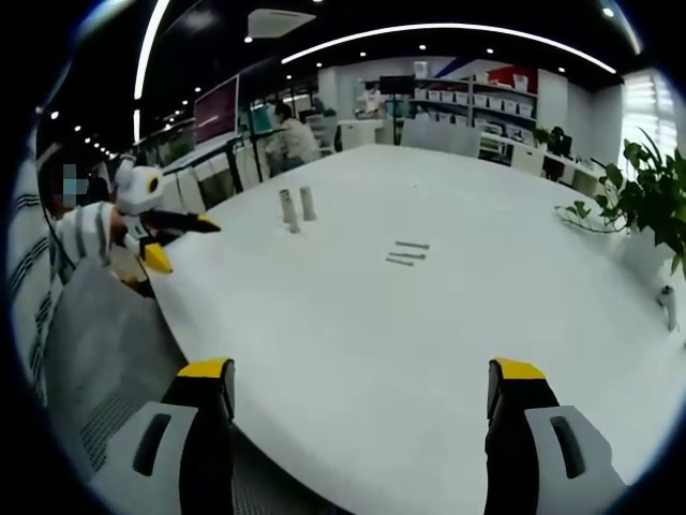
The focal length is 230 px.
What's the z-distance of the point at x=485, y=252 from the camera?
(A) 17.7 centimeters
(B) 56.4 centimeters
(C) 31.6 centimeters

(C)

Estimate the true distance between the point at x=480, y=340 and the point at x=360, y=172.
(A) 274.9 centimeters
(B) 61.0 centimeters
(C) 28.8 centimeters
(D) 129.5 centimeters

(B)

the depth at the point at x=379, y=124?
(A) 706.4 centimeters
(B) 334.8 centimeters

(B)

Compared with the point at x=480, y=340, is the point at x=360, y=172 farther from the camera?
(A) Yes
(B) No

(A)

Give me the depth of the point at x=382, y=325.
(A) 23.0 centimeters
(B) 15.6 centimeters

(A)

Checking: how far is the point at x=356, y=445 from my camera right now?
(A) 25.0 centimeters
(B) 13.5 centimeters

(B)

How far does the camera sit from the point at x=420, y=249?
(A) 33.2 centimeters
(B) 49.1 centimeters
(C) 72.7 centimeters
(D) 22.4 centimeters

(A)

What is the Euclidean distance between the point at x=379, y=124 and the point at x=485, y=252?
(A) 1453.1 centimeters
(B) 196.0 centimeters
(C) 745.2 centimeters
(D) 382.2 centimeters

(D)

